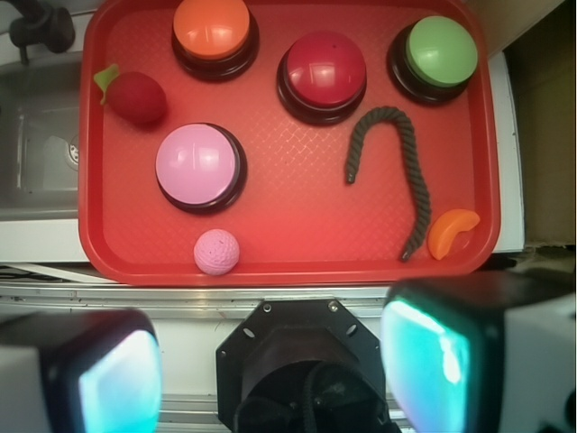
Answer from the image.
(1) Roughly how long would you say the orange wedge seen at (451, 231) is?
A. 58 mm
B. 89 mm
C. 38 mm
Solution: A. 58 mm
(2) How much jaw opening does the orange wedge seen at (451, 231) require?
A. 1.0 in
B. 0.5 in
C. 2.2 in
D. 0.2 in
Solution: A. 1.0 in
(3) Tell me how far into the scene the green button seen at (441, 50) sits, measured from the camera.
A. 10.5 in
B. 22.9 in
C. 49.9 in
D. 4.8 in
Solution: A. 10.5 in
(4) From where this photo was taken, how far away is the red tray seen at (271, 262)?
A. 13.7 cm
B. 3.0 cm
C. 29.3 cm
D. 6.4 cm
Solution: C. 29.3 cm
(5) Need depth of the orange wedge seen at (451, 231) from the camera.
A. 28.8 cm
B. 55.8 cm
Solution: A. 28.8 cm
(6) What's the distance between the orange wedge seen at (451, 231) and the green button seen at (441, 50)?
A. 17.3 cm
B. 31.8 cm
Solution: A. 17.3 cm
